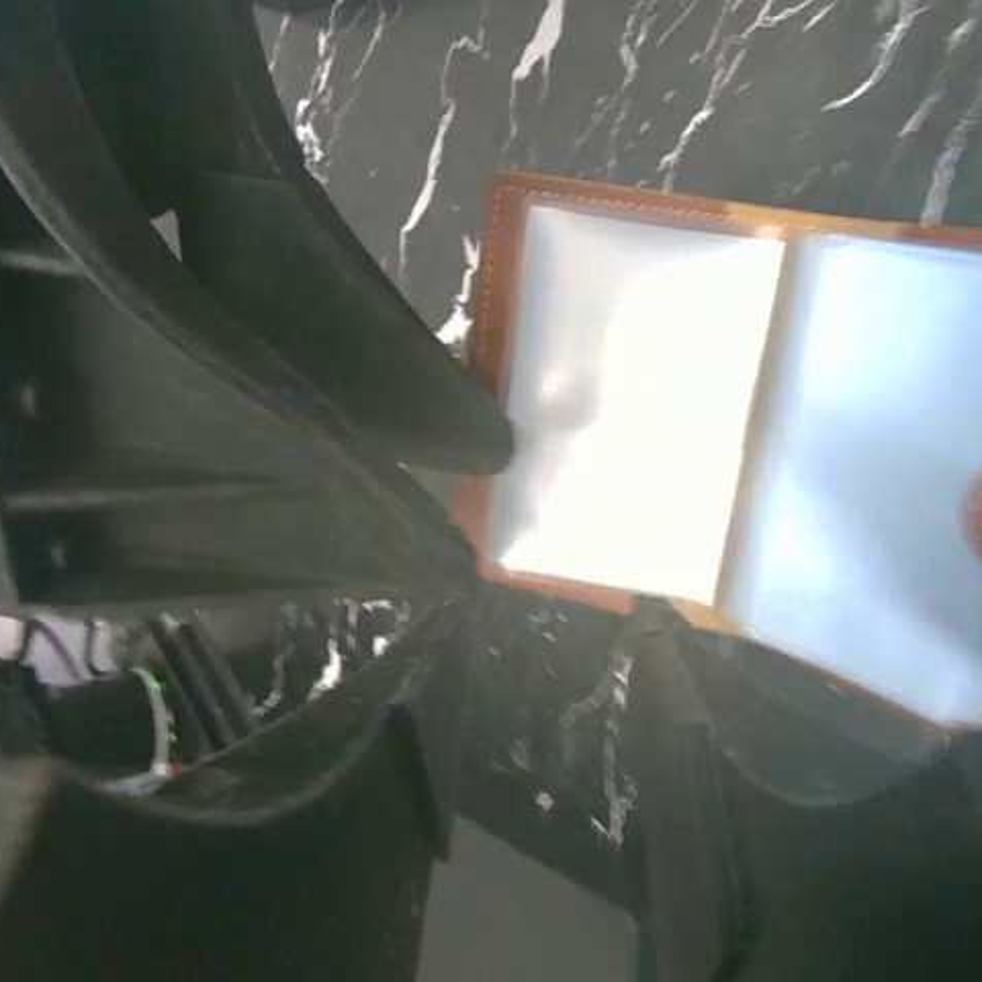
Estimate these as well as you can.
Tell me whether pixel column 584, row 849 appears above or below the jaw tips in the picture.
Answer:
Pixel column 584, row 849 appears below the jaw tips in the picture.
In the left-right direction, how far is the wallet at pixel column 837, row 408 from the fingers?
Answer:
Just about 6.9 cm right.
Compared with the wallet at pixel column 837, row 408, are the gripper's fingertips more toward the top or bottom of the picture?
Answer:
The gripper's fingertips are closer to the bottom edge than the wallet at pixel column 837, row 408.
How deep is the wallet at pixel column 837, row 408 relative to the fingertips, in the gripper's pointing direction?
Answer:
5.6 cm.
